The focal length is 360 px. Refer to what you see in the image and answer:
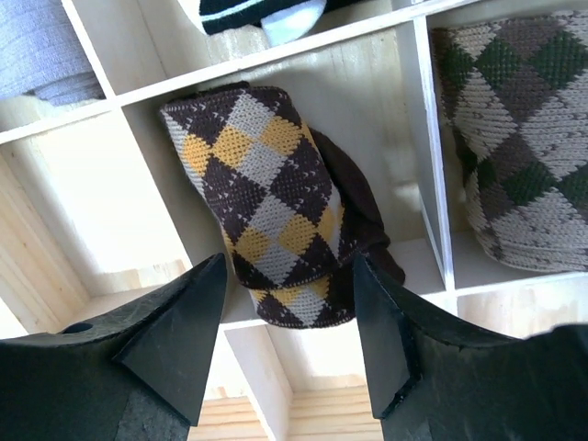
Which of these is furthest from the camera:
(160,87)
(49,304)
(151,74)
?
(49,304)

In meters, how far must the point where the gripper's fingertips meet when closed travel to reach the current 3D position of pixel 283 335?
0.10

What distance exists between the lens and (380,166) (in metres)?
0.18

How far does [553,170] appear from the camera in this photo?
0.385 ft

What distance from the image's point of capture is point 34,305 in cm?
19.8

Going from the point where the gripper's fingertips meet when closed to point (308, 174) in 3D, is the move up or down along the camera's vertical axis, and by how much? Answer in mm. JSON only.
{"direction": "up", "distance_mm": 35}

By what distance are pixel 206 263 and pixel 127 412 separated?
0.07 meters

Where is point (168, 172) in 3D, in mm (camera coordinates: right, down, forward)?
(-56, -20, 152)

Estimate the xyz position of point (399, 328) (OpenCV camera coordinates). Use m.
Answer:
(0.021, 0.023, 0.077)

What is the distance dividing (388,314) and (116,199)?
0.565 feet

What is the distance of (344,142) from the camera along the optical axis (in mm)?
174

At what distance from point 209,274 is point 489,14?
12.8 cm

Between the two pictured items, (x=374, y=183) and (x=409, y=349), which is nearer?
(x=409, y=349)

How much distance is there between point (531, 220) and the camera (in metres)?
0.12

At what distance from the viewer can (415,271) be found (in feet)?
0.56

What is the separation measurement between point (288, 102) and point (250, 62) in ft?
0.07

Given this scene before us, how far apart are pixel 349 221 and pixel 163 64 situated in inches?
4.40

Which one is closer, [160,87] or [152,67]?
[160,87]

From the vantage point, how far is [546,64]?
10.9 centimetres

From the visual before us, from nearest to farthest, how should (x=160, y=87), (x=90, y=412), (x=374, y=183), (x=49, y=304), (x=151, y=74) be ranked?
(x=90, y=412), (x=160, y=87), (x=151, y=74), (x=374, y=183), (x=49, y=304)

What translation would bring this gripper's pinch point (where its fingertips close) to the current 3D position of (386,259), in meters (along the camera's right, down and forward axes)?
(0.044, 0.000, 0.013)

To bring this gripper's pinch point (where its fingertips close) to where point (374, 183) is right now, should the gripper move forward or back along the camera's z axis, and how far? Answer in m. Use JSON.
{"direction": "forward", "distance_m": 0.033}

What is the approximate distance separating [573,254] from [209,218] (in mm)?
152

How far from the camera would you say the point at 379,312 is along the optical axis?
9.6 cm

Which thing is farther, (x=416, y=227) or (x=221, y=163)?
(x=416, y=227)

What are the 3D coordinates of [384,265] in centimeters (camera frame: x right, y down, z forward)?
(3.7, 2.1, 16.1)

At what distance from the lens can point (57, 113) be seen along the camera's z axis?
18.1 cm
